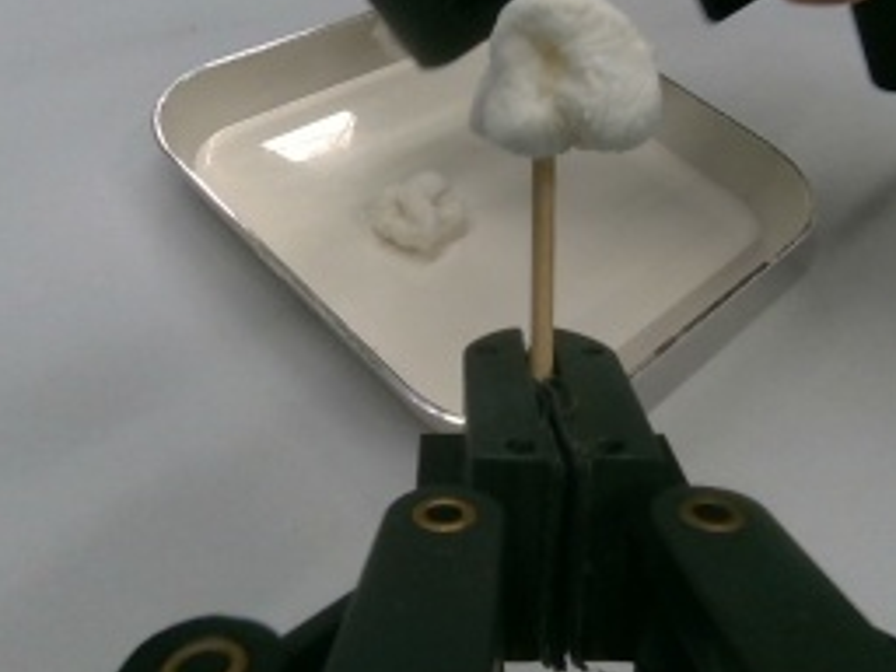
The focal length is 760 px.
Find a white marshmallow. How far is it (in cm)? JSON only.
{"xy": [572, 82], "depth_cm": 8.8}
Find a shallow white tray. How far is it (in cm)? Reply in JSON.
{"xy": [309, 120], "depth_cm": 23.6}
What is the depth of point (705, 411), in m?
0.19
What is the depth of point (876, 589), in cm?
16.6
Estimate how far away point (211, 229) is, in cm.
20.5
